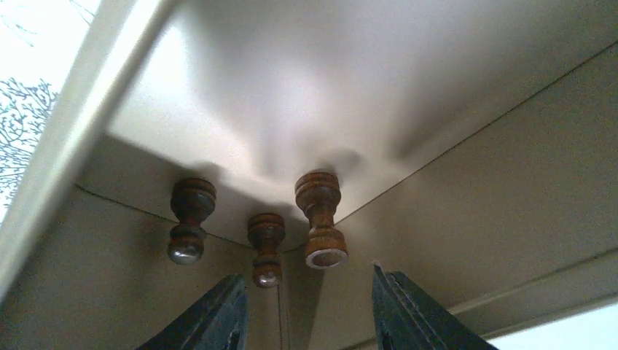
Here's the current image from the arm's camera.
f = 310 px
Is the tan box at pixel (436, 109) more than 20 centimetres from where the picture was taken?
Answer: no
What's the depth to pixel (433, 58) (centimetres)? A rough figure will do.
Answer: 9 centimetres
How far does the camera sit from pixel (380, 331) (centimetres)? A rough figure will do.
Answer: 9 centimetres
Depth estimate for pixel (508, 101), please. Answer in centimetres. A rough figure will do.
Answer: 10 centimetres
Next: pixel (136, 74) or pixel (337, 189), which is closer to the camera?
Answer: pixel (136, 74)
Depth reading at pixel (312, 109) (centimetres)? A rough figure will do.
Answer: 9 centimetres
